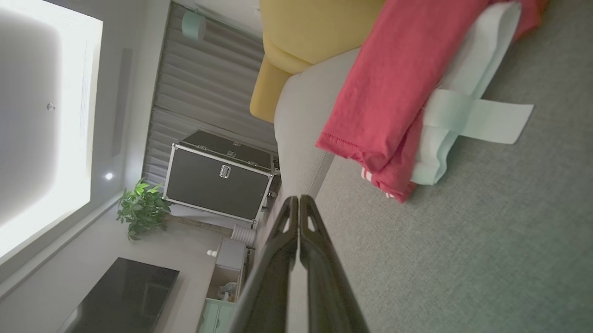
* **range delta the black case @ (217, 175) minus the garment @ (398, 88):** 2.5 metres
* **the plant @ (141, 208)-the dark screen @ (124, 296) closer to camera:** the dark screen
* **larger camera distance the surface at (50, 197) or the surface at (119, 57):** the surface at (119, 57)
